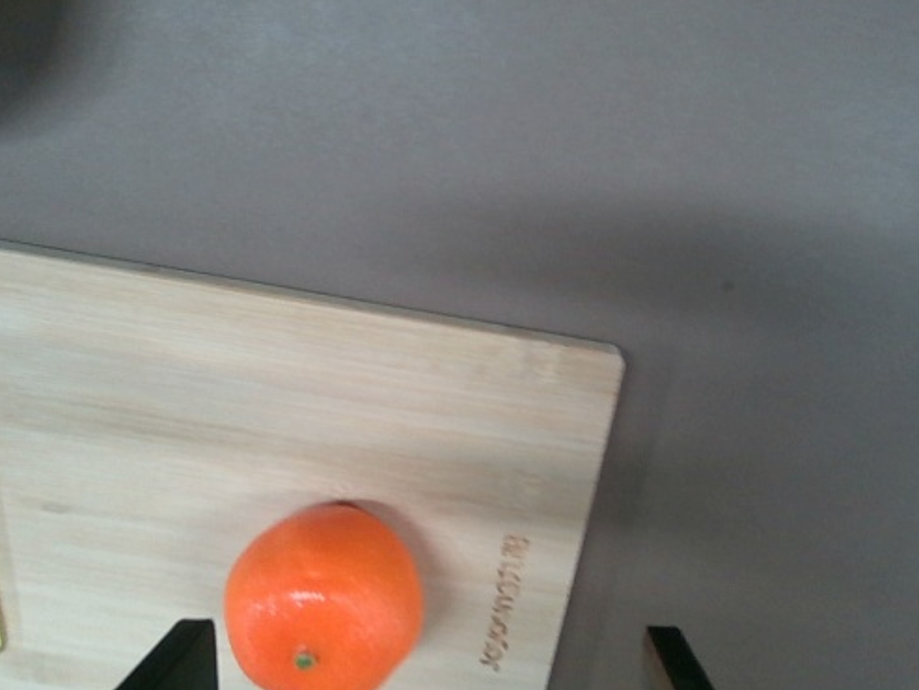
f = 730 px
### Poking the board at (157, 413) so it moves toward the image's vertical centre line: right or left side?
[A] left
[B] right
[A] left

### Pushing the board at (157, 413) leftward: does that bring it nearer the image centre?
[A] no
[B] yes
[A] no

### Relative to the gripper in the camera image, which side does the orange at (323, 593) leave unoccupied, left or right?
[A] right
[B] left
[A] right

